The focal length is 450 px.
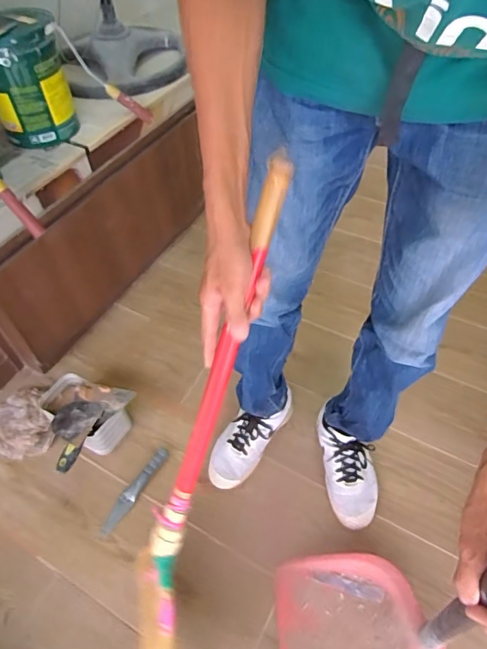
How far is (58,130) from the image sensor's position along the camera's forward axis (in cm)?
100.4

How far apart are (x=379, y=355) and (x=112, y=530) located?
25.79 inches

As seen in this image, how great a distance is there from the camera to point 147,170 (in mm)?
1205

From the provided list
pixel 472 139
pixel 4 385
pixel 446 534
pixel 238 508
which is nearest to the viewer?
pixel 472 139

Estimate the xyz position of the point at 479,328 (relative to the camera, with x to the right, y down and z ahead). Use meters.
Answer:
(0.641, 0.012, 1.224)

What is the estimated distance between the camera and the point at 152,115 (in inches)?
44.78

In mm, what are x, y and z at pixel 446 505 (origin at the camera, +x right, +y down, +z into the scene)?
(420, 375, 932)

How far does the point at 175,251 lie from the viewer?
1.451 m

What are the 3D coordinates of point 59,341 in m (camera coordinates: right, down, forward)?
(-0.466, 0.044, 1.140)

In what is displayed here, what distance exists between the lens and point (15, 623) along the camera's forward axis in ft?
2.768

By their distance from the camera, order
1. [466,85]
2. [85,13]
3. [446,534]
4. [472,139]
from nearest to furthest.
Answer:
[466,85] → [472,139] → [446,534] → [85,13]

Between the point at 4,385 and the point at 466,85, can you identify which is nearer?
the point at 466,85

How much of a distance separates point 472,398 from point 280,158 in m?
0.866

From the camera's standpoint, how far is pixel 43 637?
827 mm

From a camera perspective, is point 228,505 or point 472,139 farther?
point 228,505

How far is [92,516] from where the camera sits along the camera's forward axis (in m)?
0.963

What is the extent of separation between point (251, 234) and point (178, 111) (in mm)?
929

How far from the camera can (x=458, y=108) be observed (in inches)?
16.67

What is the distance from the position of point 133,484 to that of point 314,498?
0.405 m

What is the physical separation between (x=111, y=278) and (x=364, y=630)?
3.202 feet

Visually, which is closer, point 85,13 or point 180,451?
point 180,451

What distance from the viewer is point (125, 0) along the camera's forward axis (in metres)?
1.476

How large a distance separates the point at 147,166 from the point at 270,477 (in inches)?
33.63
